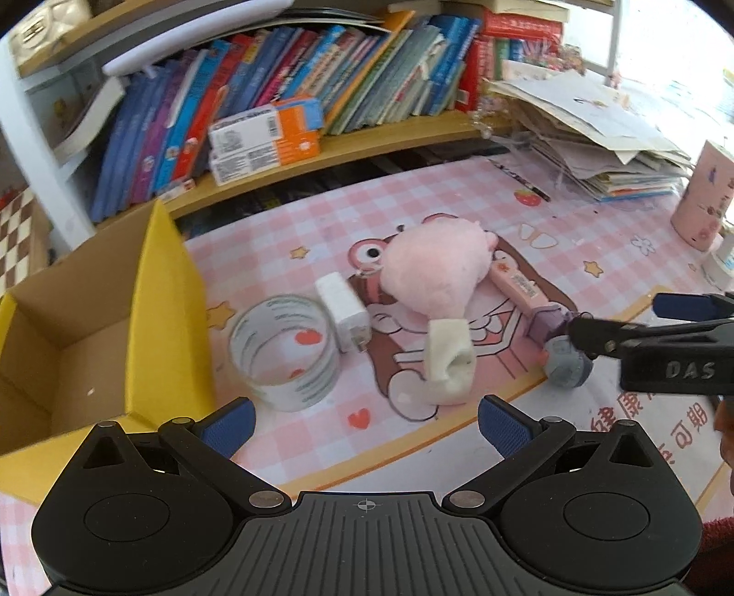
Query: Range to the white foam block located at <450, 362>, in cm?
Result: 23.0 cm
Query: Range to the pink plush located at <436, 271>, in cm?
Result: 25.1 cm
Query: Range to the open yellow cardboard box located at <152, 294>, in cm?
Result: 20.3 cm
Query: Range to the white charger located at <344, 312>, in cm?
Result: 26.0 cm
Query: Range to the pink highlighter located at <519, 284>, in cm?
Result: 29.7 cm
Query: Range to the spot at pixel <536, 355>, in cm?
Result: 27.1 cm
